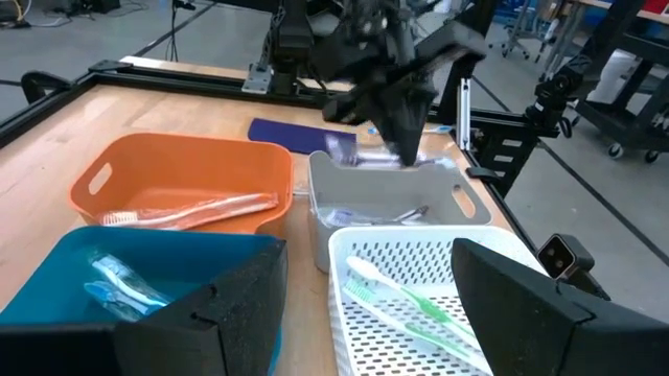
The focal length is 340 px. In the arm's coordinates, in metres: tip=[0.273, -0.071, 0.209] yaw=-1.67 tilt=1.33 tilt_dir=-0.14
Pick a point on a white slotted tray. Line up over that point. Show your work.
White slotted tray: at (408, 250)
Where the gripper would land: below the picture
Error right in the picture ≈ 0.080 m
Error up in the picture ≈ 0.156 m
Picture right, in the arm's axes = (cos(yaw), sin(yaw)) = (cos(-1.67), sin(-1.67)) = (-0.099, -0.995)
Picture up, in the arm's axes = (-sin(yaw), cos(yaw)) = (0.995, -0.099)
Move = error right × picture right + error up × picture up = 0.080 × (-0.099, -0.995) + 0.156 × (0.995, -0.099) = (0.147, -0.095) m
Target = tip + move = (0.273, -0.071) + (0.147, -0.095) = (0.420, -0.166) m
Distance to move = √(0.147² + (-0.095)²) = 0.175 m
Lined up before the move (within 0.02 m)? 0.175 ≥ 0.02, so no
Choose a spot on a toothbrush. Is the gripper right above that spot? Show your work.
Toothbrush: at (356, 291)
Where the gripper would land: below the picture
Error right in the picture ≈ 0.035 m
Error up in the picture ≈ 0.122 m
Picture right, in the arm's axes = (cos(yaw), sin(yaw)) = (cos(-1.67), sin(-1.67)) = (-0.099, -0.995)
Picture up, in the arm's axes = (-sin(yaw), cos(yaw)) = (0.995, -0.099)
Move = error right × picture right + error up × picture up = 0.035 × (-0.099, -0.995) + 0.122 × (0.995, -0.099) = (0.118, -0.047) m
Target = tip + move = (0.273, -0.071) + (0.118, -0.047) = (0.391, -0.118) m
Distance to move = √(0.118² + (-0.047)²) = 0.127 m
Lined up (within 0.02 m)? 0.127 ≥ 0.02, so no
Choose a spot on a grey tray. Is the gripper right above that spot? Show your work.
Grey tray: at (377, 192)
Where the gripper would land: below the picture
Error right in the picture ≈ 0.075 m
Error up in the picture ≈ 0.308 m
Picture right, in the arm's axes = (cos(yaw), sin(yaw)) = (cos(-1.67), sin(-1.67)) = (-0.099, -0.995)
Picture up, in the arm's axes = (-sin(yaw), cos(yaw)) = (0.995, -0.099)
Move = error right × picture right + error up × picture up = 0.075 × (-0.099, -0.995) + 0.308 × (0.995, -0.099) = (0.299, -0.105) m
Target = tip + move = (0.273, -0.071) + (0.299, -0.105) = (0.572, -0.176) m
Distance to move = √(0.299² + (-0.105)²) = 0.317 m
Lined up (within 0.02 m)? 0.317 ≥ 0.02, so no
